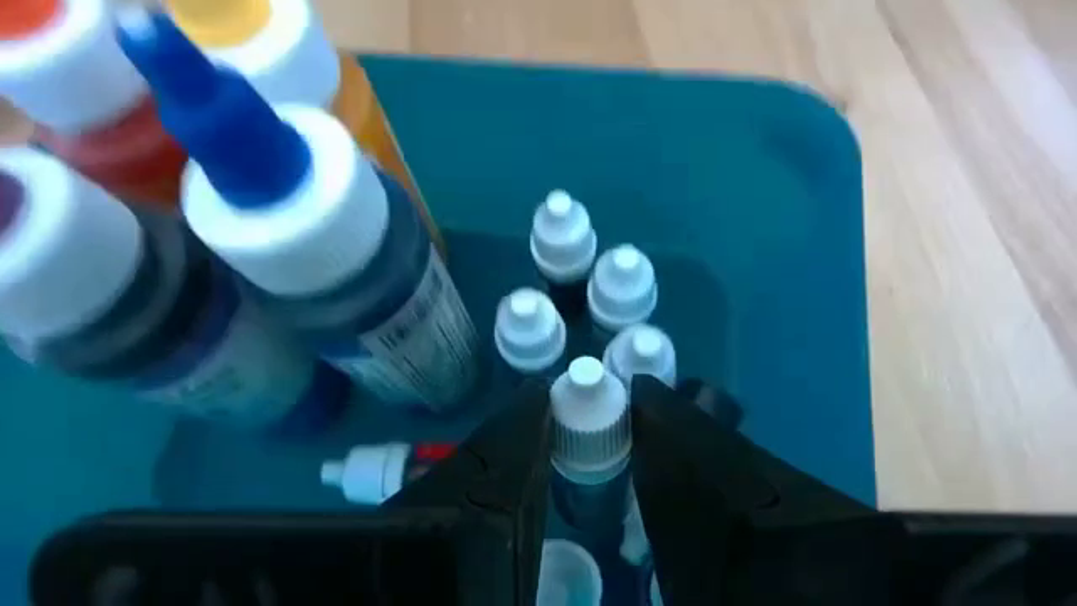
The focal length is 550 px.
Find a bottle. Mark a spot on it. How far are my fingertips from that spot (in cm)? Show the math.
Where the fingertips would meet: pixel (594, 404), depth: about 11.0 cm
Bottle: pixel (305, 217), depth: about 8.1 cm
Ahead = object depth - fingertip depth = 8.1 - 11.0 = -2.9 cm
Right of the fingertips: about -4.6 cm
Down from the fingertips: about -3.3 cm
Total distance = sqrt(ahead^2 + right^2 + down^2) = sqrt((-2.9)^2 + (-4.6)^2 + (-3.3)^2) = 6.4 cm
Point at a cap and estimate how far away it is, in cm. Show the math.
Pixel: (562, 234)
Edge pixels: (530, 236), (594, 236)
Size in pixels = 594 - 530 = 64 px
Actual size: about 1.6 cm
Distance = focal length * actual size / size in pixels = 550 * 1.6 / 64 = 13.8 cm
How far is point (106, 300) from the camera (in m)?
0.089
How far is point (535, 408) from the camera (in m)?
0.088
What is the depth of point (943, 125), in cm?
19.7
